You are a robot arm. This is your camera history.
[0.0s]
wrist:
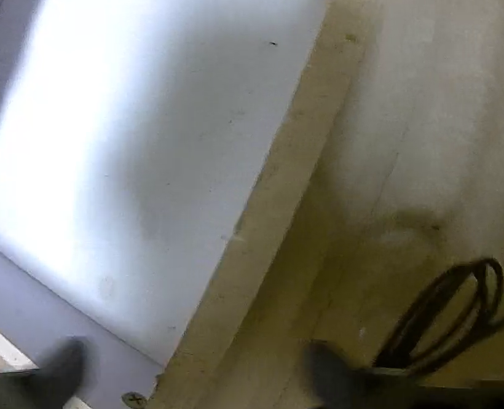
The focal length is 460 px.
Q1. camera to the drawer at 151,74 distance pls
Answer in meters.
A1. The depth is 0.247 m.

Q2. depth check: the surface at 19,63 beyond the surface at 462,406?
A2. Yes.

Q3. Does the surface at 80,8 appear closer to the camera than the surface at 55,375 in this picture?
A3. No.

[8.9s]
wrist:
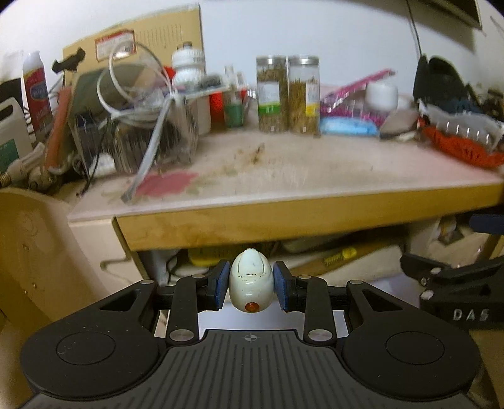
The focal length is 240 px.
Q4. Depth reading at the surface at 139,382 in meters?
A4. It's about 0.039 m away.

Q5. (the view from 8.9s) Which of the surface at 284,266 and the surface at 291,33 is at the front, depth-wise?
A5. The surface at 284,266, by the look of it.

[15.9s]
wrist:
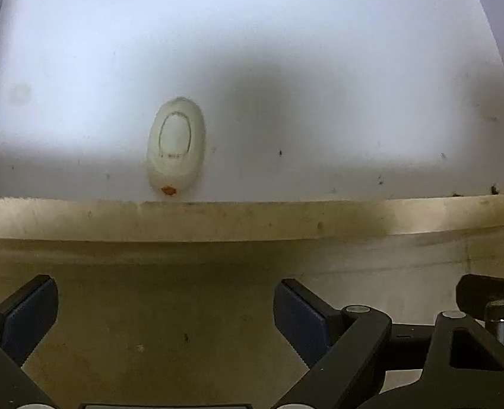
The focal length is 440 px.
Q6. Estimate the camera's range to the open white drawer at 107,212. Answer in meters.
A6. Close to 0.149 m.

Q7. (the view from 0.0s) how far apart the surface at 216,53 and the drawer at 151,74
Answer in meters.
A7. I'd say 0.040 m.

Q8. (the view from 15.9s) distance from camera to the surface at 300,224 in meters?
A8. 0.171 m, roughly.

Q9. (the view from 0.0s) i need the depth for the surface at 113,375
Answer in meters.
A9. Maybe 0.214 m.

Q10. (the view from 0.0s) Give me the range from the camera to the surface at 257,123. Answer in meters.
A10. Maybe 0.226 m.

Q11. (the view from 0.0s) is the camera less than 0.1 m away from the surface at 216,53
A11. No.

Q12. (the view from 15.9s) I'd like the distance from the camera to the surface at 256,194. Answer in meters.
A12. 0.257 m.

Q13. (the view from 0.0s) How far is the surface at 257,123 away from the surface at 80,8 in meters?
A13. It comes to 0.149 m.

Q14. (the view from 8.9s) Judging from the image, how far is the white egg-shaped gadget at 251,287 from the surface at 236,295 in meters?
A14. I get 0.010 m.

